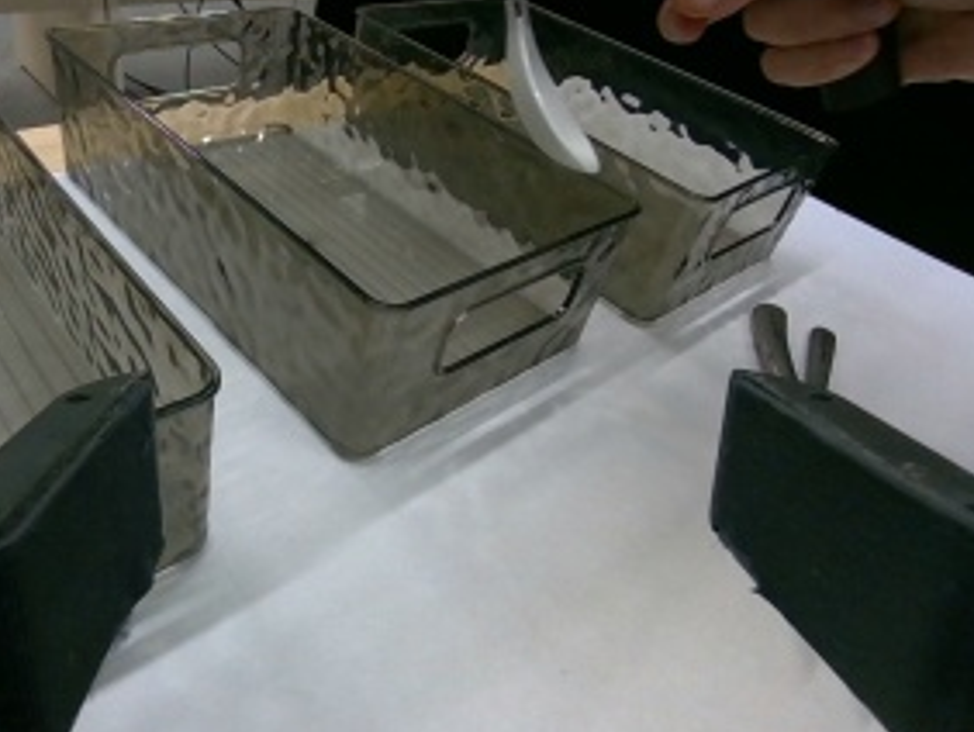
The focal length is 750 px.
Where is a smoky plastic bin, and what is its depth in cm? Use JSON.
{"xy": [381, 243], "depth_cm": 40.6}
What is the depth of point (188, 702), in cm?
21.1
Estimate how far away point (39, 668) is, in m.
0.065
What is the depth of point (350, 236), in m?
0.405
